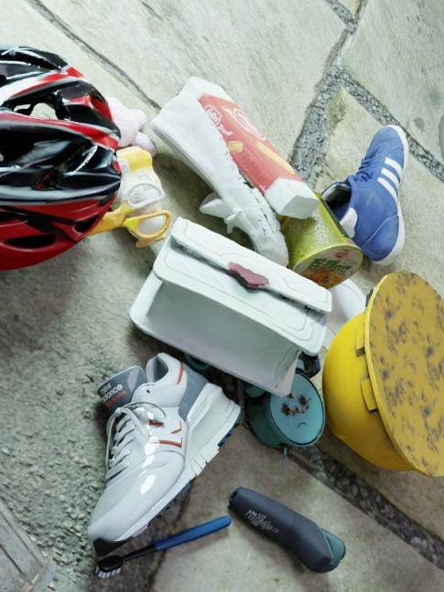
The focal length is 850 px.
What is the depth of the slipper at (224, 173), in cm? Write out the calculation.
Opposite edges: (181, 90), (285, 266)
True span across the line of sight: about 25.0 cm
Apparent span = sqrt((285 - 181)^2 + (266 - 90)^2) = 204 px
Distance = focal length * true span / apparent span = 850 * 25.0 / 204 = 104.2 cm
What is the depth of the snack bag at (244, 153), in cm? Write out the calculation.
Opposite edges: (188, 81), (308, 217)
True span across the line of sight: about 22.8 cm
Apparent span = sqrt((308 - 188)^2 + (217 - 81)^2) = 181 px
Distance = focal length * true span / apparent span = 850 * 22.8 / 181 = 107.1 cm
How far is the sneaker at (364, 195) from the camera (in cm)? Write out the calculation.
Opposite edges: (384, 126), (380, 264)
True span across the line of sight: about 20.0 cm
Apparent span = sqrt((384 - 380)^2 + (264 - 126)^2) = 138 px
Distance = focal length * true span / apparent span = 850 * 20.0 / 138 = 123.2 cm
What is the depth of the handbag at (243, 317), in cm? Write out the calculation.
Opposite edges: (151, 267), (319, 351)
True span across the line of sight: about 20.5 cm
Apparent span = sqrt((319 - 151)^2 + (351 - 267)^2) = 188 px
Distance = focal length * true span / apparent span = 850 * 20.5 / 188 = 92.7 cm
